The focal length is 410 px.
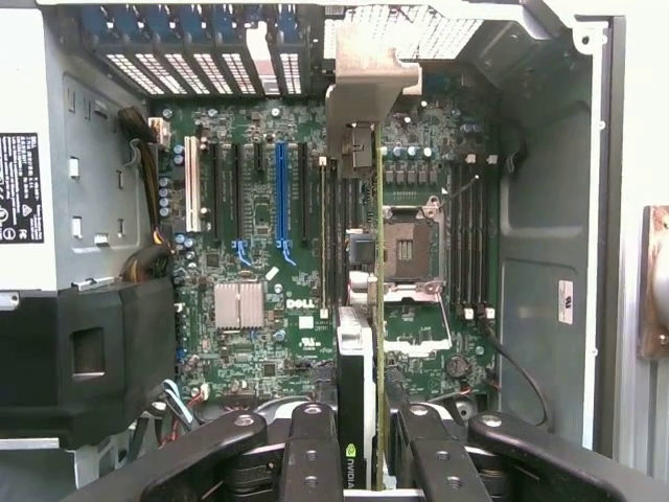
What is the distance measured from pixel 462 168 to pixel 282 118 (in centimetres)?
17.6

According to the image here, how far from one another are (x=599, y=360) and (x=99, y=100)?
0.382 metres

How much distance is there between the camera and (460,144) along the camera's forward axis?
389 millimetres

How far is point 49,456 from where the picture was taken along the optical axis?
0.267 m

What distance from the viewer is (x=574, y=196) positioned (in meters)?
0.283

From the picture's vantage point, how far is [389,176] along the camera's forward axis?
386 millimetres

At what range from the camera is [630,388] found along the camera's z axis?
0.442 meters

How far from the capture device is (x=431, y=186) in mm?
390

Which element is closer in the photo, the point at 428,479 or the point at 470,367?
the point at 428,479

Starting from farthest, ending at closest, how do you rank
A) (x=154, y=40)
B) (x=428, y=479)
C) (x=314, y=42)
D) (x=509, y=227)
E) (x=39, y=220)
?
(x=509, y=227) > (x=314, y=42) > (x=154, y=40) > (x=39, y=220) > (x=428, y=479)

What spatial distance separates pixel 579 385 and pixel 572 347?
0.025 metres

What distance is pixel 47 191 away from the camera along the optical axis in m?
0.240

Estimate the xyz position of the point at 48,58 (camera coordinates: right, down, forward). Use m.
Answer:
(-0.169, -0.118, 0.241)

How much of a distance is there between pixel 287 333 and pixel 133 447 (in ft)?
0.522

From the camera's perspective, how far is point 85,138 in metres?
0.277

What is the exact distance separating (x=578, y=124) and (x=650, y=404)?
0.356 metres

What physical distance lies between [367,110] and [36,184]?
214mm

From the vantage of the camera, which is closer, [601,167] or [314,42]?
[601,167]

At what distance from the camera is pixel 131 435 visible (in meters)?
0.337

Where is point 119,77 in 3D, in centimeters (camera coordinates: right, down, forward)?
(-16.9, -14.1, 32.2)

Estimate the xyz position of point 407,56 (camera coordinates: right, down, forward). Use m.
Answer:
(0.062, -0.166, 0.341)

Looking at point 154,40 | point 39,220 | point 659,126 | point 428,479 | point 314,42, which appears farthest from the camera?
point 659,126

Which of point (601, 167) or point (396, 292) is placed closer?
point (601, 167)
